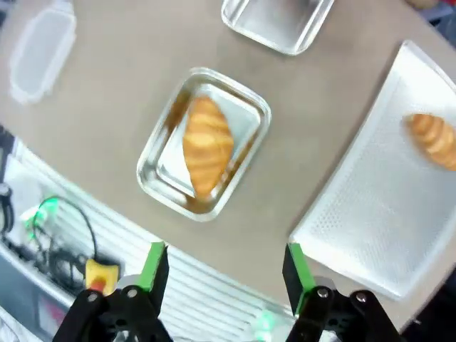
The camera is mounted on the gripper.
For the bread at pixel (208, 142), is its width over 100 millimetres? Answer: No
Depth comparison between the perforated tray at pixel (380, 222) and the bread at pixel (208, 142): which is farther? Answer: perforated tray
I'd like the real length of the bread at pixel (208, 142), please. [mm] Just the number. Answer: 125
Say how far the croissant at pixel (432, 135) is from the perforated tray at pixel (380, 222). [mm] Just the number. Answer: 174
